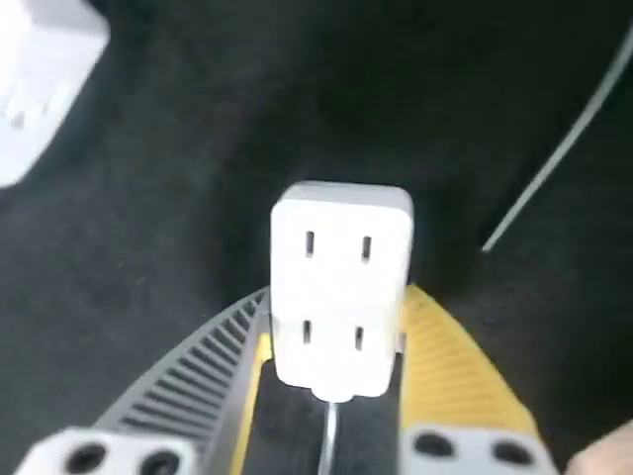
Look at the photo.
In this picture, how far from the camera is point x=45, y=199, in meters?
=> Looks like 0.148 meters.
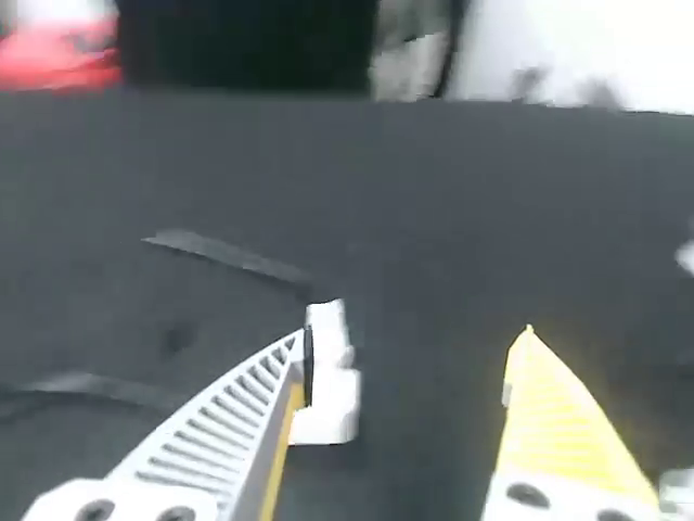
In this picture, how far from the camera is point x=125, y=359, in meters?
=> Looks like 0.246 meters.
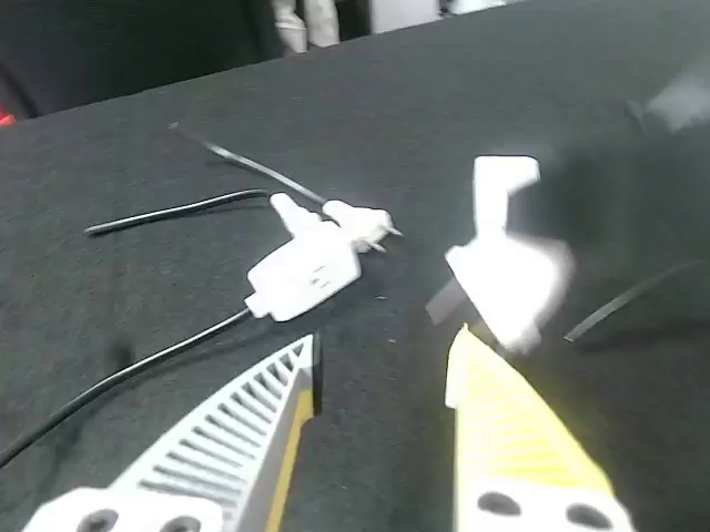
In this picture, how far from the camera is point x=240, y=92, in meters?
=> Looks like 0.386 meters.
